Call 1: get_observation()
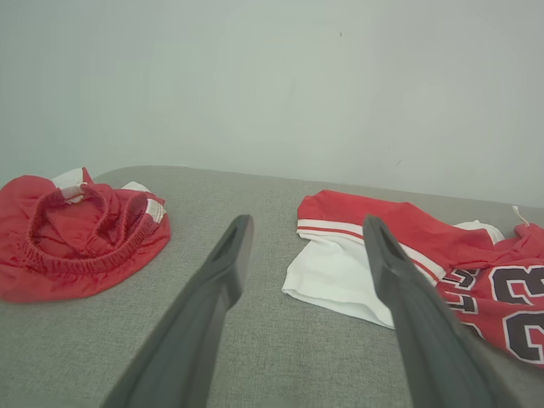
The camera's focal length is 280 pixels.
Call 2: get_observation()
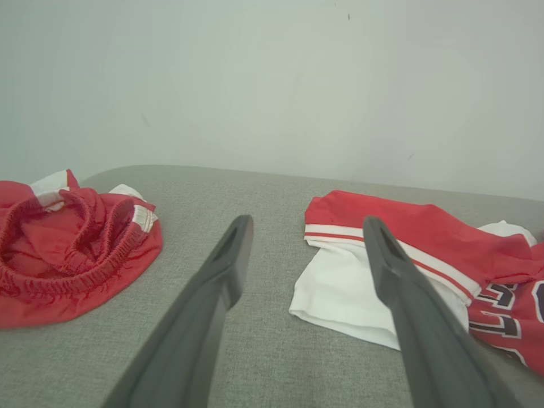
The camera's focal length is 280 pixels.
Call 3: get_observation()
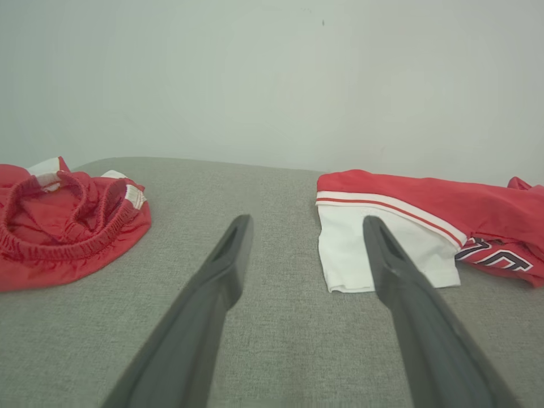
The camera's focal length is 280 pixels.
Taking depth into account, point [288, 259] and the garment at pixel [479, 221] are 19.3 centimetres apart.
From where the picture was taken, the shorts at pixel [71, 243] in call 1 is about 26.0 centimetres away.
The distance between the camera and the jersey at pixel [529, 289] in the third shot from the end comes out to 20.9 centimetres.
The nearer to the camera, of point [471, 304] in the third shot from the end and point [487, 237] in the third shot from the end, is point [471, 304] in the third shot from the end.
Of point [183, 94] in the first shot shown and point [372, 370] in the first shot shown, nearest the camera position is point [372, 370] in the first shot shown.
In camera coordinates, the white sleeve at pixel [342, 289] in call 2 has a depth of 22.7 centimetres.
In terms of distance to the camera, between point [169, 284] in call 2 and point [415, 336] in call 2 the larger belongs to point [169, 284] in call 2.
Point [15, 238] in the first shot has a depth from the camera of 25.3 centimetres.
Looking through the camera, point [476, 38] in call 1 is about 51.1 centimetres away.
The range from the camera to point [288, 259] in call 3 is 27.0 centimetres.
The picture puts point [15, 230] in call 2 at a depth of 23.7 centimetres.
